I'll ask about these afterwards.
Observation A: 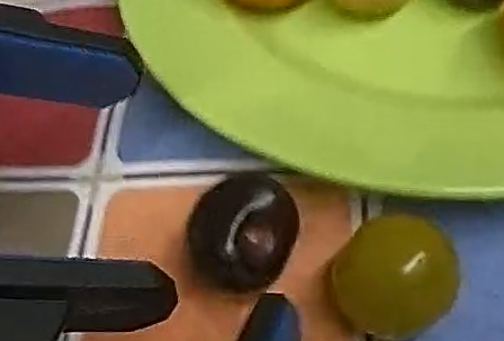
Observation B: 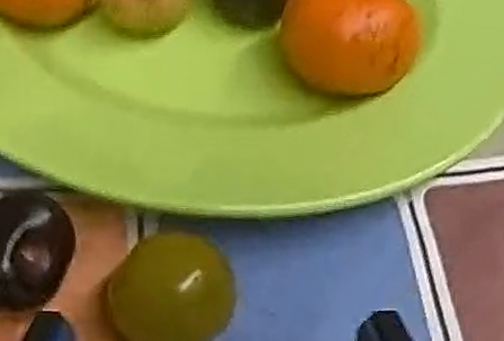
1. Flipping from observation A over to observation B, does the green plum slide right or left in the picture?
left
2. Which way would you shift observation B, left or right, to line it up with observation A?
right
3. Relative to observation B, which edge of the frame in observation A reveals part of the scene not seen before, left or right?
left
